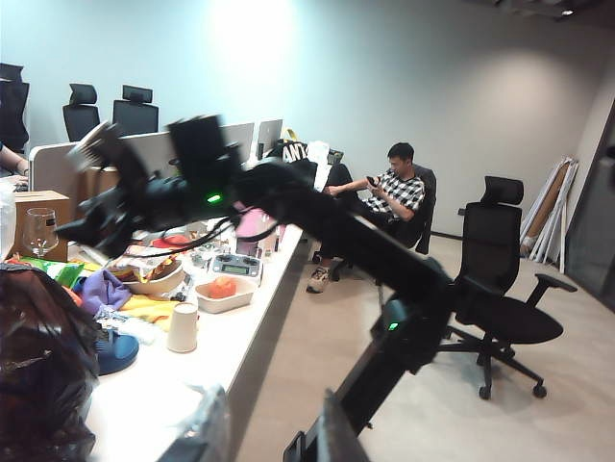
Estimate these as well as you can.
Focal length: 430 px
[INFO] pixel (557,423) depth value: 2.226 metres
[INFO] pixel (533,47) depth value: 4.765 metres
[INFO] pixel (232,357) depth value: 1.035 metres
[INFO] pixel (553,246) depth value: 5.393 metres
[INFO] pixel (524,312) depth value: 2.421 metres
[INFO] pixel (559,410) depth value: 2.333 metres
